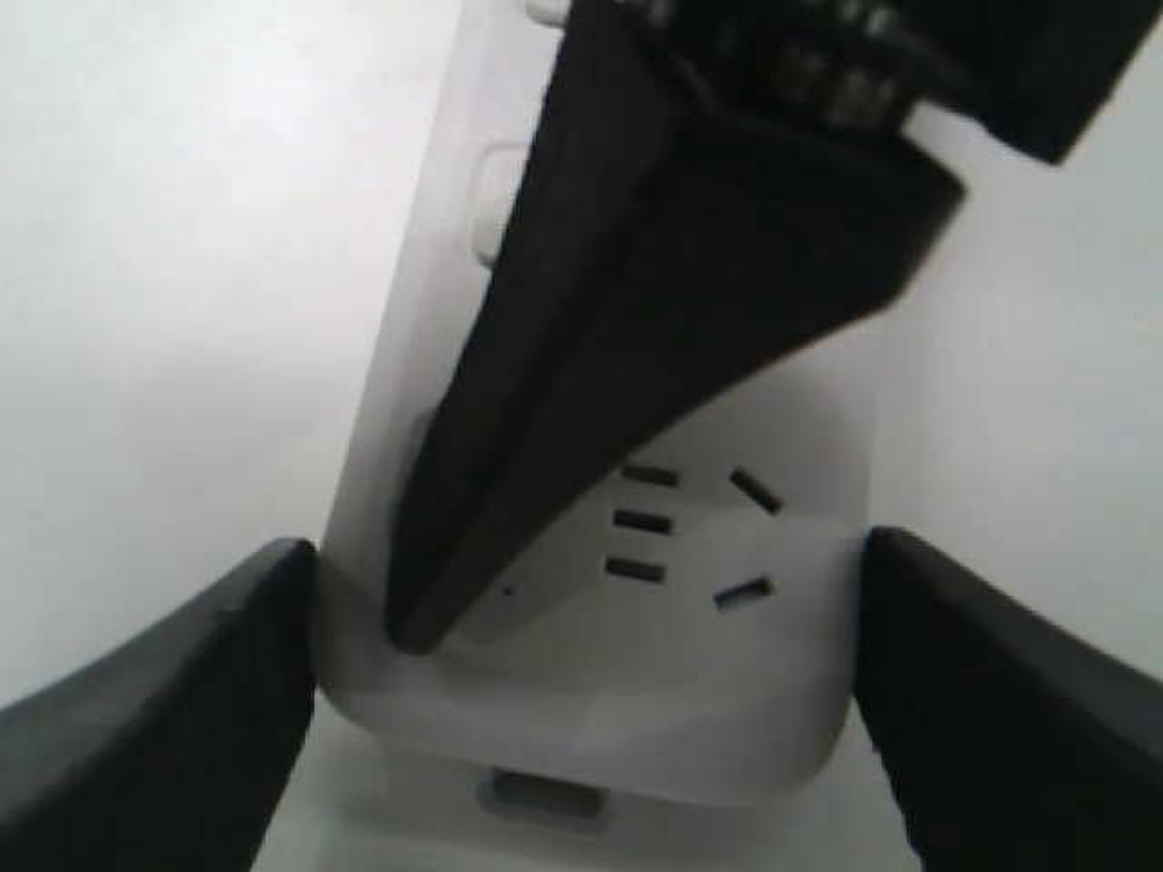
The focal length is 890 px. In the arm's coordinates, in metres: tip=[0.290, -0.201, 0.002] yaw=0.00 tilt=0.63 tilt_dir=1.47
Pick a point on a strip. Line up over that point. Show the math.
Strip: pixel (600, 674)
Spot straight below the gripper: (590, 633)
Gap right in the image ≈ 0.001 m
Gap up in the image ≈ -0.005 m
Image right, in the arm's axes = (cos(yaw), sin(yaw)) = (cos(0.00), sin(0.00)) = (1.000, 0.000)
Image up, in the arm's axes = (-sin(yaw), cos(yaw)) = (0.000, 1.000)
Move = gap right · image right + gap up · image up = 0.001 · (1.000, 0.000) + (-0.005) · (0.000, 1.000) = (0.001, -0.005) m
New position = tip + move = (0.290, -0.201) + (0.001, -0.005) = (0.291, -0.206) m
Distance to move = √(0.001² + (-0.005)²) = 0.005 m
Lined up to begin with (within 0.02 m)? 0.005 < 0.02, so yes
